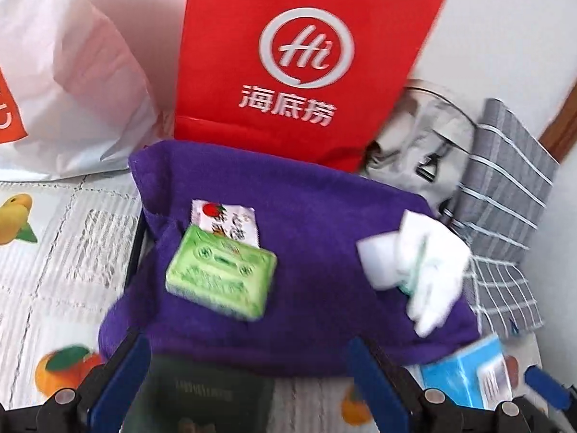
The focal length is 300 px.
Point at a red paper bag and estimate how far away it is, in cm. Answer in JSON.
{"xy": [302, 58], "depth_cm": 22.1}
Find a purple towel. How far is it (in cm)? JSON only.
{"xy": [317, 307], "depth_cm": 25.3}
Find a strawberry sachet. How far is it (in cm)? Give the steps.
Position in the image: (225, 216)
Edges: (191, 207), (257, 228)
Apparent span = √((257 - 191)² + (228 - 207)²) = 69 px
True span ≈ 6.4 cm
Distance from the camera = focal length · true span / apparent span = 300 · 6.4 / 69 = 27.8 cm
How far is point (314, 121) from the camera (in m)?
0.28
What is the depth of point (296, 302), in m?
0.25
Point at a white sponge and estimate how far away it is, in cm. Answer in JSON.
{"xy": [374, 255], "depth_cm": 26.4}
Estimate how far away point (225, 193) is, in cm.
29.4
